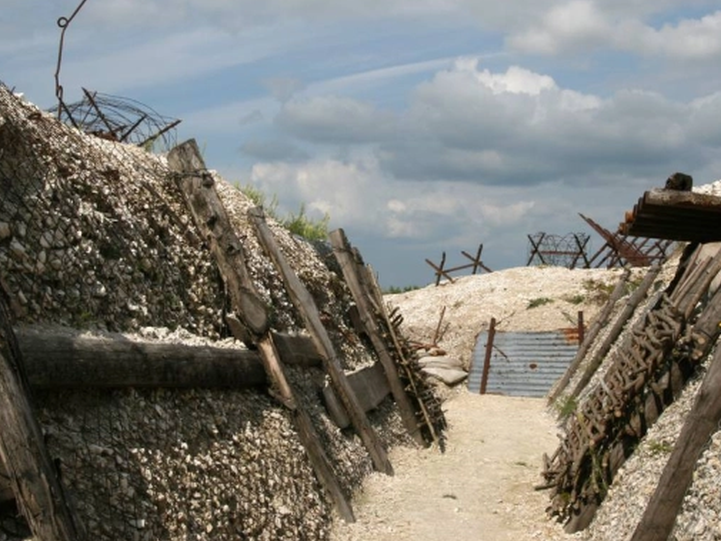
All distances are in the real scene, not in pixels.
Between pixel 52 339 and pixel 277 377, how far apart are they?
3049 mm

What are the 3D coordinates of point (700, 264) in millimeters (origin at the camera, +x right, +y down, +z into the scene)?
(3557, -60, 9553)

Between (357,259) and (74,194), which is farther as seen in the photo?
(357,259)

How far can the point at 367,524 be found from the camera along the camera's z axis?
8.82m

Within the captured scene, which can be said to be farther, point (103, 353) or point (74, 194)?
point (74, 194)

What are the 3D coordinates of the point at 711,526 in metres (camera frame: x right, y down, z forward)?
(2.21, 1.61, 5.73)

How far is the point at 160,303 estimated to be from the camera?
804 centimetres

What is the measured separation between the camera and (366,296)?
1268cm

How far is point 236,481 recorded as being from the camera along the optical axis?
7310 mm

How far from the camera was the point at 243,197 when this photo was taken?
1213 cm

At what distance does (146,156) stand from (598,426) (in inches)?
214

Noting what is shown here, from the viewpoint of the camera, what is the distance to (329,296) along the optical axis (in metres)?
12.5

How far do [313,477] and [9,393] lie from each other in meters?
4.04

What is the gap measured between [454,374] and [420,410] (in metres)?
5.98

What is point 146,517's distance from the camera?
6.06m

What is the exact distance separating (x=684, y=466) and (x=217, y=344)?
13.6 ft

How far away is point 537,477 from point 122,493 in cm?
592

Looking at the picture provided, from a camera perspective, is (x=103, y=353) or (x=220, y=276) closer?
(x=103, y=353)

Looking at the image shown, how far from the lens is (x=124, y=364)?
6575 millimetres

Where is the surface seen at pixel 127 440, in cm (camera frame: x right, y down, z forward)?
(-158, 116, 632)

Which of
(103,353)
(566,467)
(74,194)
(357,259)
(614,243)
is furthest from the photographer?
(614,243)

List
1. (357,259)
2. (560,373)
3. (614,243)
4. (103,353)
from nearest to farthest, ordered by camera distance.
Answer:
(103,353) → (357,259) → (560,373) → (614,243)

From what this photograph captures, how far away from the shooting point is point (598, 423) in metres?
8.40
